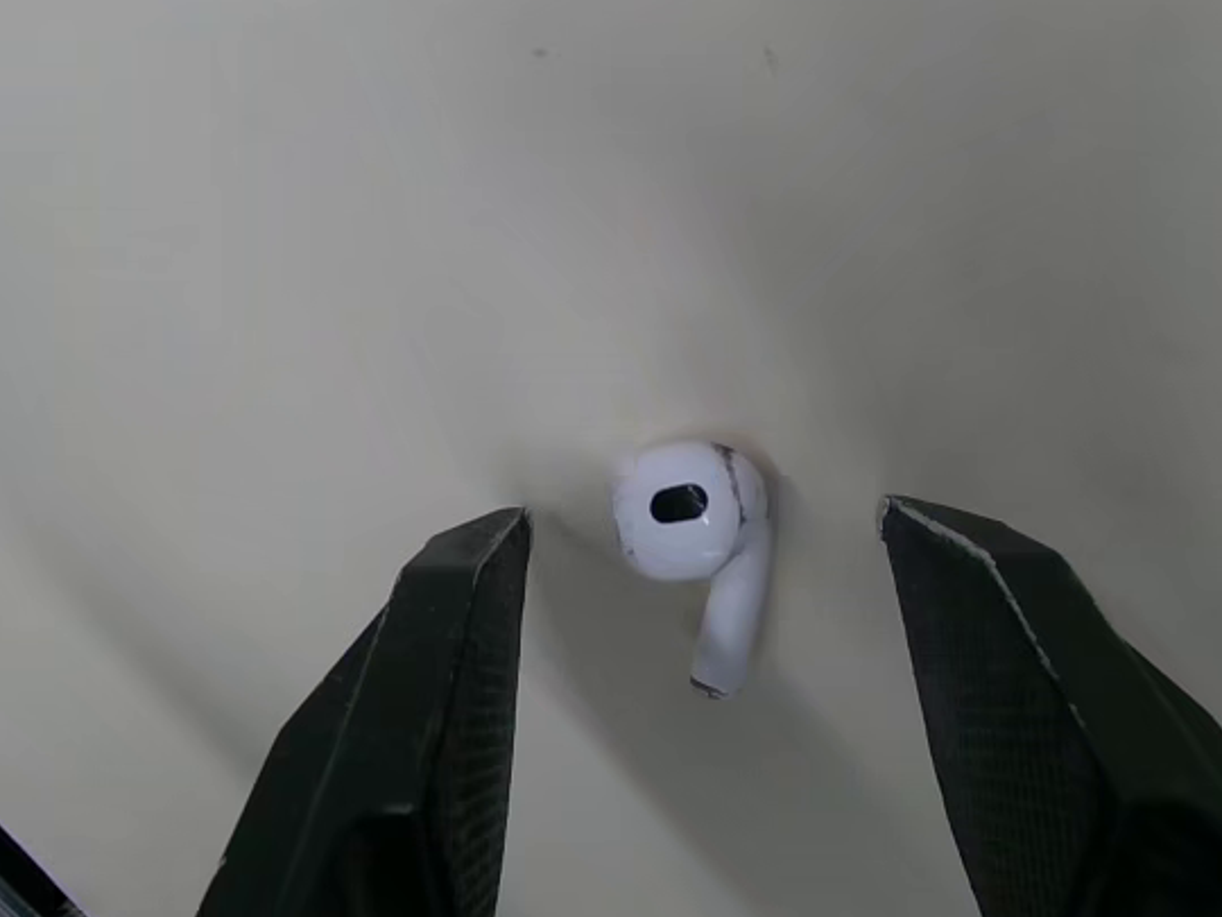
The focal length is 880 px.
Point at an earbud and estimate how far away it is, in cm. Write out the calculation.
Location: (691, 501)
Edges: (637, 569), (768, 569)
Span in pixels = 768 - 637 = 131 px
True span ≈ 1.6 cm
Depth = focal length × true span / span in pixels = 880 × 1.6 / 131 = 10.7 cm
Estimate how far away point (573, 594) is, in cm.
11.0
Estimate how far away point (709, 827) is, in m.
0.114
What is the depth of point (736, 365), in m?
0.101
